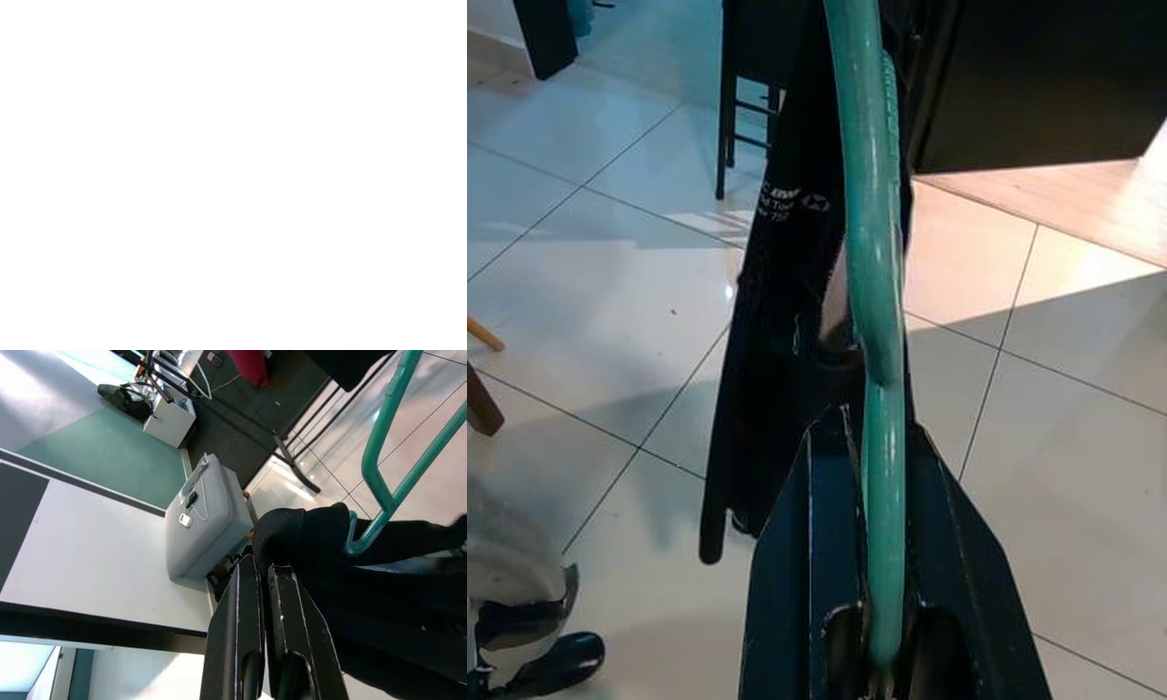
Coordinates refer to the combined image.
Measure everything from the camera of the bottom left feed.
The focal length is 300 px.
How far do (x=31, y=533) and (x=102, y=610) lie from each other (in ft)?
1.408

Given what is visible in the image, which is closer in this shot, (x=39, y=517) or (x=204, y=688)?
(x=204, y=688)

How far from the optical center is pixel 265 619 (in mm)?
79

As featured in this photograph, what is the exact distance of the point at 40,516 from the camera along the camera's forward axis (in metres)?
1.252

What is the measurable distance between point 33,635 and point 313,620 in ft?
4.177

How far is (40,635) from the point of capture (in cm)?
105.0

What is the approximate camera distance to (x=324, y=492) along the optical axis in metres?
1.234

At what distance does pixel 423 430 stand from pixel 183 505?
106.0 centimetres

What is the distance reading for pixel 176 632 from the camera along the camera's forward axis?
1.210 m

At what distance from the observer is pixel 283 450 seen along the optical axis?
4.448 feet

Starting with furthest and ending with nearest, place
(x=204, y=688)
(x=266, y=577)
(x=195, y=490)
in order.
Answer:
(x=195, y=490) → (x=266, y=577) → (x=204, y=688)

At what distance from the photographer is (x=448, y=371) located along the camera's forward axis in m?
1.021

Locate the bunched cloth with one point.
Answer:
[314, 536]

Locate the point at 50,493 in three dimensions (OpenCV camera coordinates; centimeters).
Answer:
(-86.9, -13.8, 136.9)

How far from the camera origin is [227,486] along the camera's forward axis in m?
1.377

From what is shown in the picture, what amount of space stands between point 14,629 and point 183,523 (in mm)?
740

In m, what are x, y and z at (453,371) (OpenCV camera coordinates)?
(0.744, -0.522, 1.011)

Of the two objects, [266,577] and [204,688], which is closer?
[204,688]
